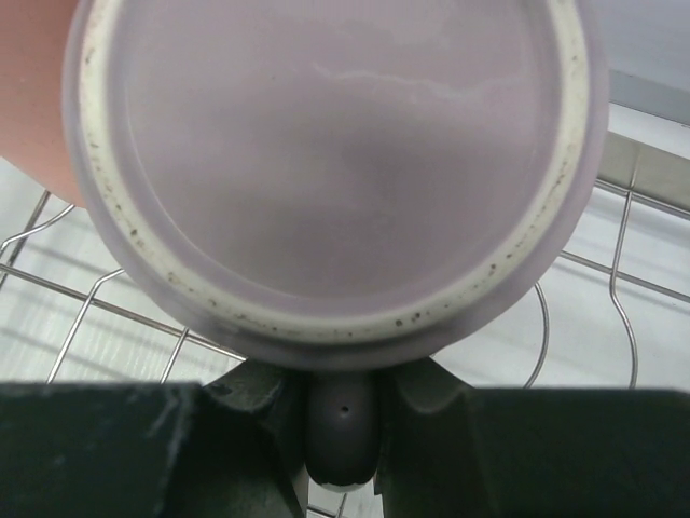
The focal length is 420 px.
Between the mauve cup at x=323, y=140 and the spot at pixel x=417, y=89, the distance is 0.019 m.
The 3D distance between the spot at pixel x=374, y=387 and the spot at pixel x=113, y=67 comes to 0.075 m.
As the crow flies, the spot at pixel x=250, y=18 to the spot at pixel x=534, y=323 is 0.191 m.
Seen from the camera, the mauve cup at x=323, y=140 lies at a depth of 0.077 m.
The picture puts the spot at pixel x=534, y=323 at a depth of 0.212 m.
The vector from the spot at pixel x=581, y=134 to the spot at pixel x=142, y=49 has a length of 0.081 m.
